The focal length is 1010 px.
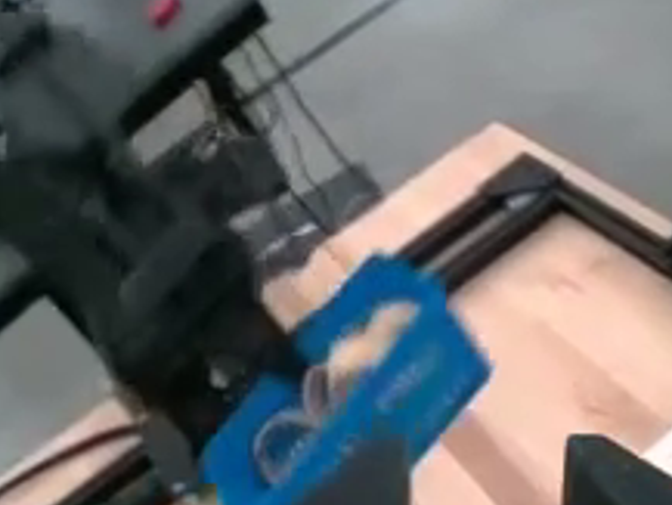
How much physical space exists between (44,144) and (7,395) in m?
2.268

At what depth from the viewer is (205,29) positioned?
122.5cm

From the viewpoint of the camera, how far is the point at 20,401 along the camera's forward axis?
2.562 m

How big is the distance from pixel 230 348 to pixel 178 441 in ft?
1.147

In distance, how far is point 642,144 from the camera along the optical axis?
237.3 cm

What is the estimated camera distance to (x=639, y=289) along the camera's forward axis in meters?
0.809

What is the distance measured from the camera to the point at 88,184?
0.534 m

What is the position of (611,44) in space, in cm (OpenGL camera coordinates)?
(75.6, 56.4, -272.8)

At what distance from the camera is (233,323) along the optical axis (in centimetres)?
54.6

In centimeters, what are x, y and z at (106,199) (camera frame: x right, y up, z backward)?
(-12.1, 2.7, -54.4)

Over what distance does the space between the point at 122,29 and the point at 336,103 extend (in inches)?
72.71

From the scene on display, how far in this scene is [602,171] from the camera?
2357 millimetres

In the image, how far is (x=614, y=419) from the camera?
0.726 metres

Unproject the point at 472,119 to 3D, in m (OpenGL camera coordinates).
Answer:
(0.377, 0.361, -2.750)

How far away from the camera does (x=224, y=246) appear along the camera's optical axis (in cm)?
51.7

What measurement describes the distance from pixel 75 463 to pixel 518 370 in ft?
1.407

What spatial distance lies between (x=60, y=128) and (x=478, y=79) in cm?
250.4
